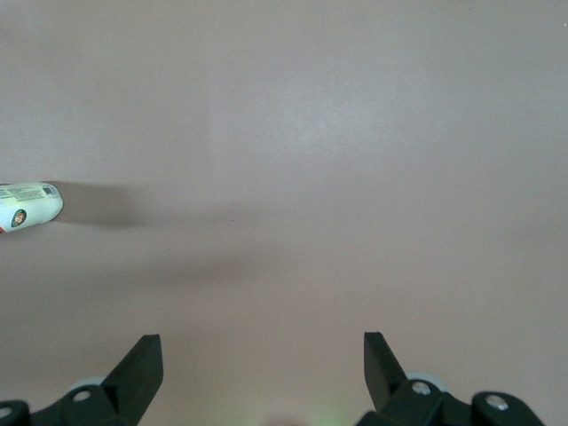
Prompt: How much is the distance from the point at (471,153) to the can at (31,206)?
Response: Around 75.6 centimeters.

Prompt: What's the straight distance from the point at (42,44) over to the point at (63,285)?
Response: Straight line: 42.6 centimeters.

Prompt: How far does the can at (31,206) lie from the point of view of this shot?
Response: Around 52.3 centimeters.

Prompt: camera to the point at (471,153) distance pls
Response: Its depth is about 64.1 centimeters.

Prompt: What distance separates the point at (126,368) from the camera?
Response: About 12.2 centimeters.

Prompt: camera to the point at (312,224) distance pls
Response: It's roughly 64.8 centimeters from the lens.

